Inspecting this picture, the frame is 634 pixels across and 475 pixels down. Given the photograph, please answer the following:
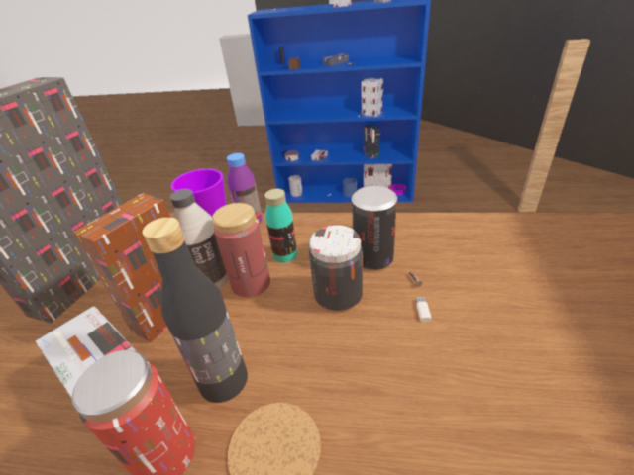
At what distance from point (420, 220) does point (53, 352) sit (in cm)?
58.6

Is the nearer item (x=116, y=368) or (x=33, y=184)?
(x=116, y=368)

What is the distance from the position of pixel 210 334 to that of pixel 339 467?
18.3 centimetres

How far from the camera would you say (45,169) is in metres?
0.518

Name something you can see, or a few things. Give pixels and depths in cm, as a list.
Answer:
- box (48, 197): 52.7 cm
- bottle (196, 316): 34.9 cm

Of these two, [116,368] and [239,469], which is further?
[239,469]

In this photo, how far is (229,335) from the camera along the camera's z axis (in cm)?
39.4

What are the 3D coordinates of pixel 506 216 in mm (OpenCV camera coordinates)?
(349, -39, 679)

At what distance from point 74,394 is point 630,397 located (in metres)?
0.542

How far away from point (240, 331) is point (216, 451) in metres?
0.158

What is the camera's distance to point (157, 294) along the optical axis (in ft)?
1.633

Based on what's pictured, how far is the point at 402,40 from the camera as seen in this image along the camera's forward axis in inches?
75.89

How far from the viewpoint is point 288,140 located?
2346mm

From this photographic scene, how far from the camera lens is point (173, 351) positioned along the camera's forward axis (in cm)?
49.5

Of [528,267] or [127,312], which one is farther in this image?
[528,267]

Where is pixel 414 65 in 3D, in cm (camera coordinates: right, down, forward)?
(48.2, -84.9, 182.4)

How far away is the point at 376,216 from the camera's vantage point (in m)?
0.523

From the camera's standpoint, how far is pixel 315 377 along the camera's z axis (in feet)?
1.467
